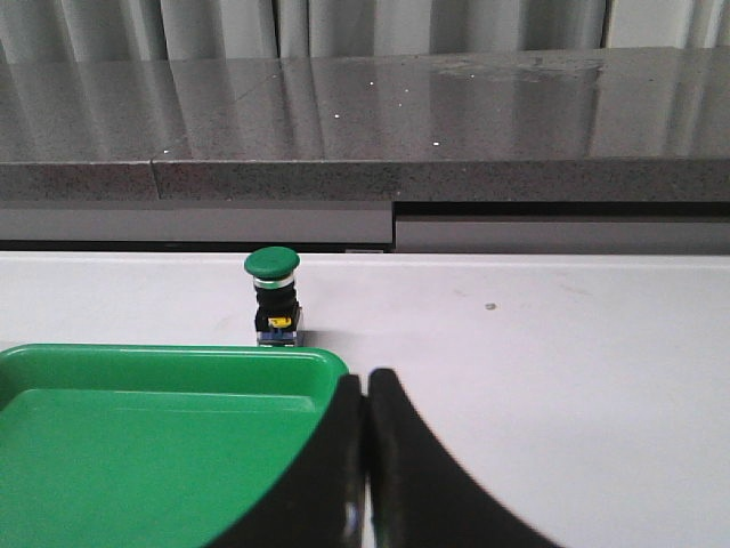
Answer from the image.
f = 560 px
| the surface at (x=285, y=311) z-depth | 15.7in. |
| the surface at (x=459, y=426) z-depth | 13.8in. |
| the surface at (x=625, y=37) z-depth | 39.3in. |
| the surface at (x=361, y=260) z-depth | 21.4in. |
| the surface at (x=276, y=525) z-depth | 2.6in. |
| the surface at (x=307, y=524) z-depth | 2.6in. |
| camera range to the surface at (x=368, y=42) | 38.3in. |
| Distance (the surface at (x=285, y=311), the surface at (x=625, y=37)) | 35.5in. |
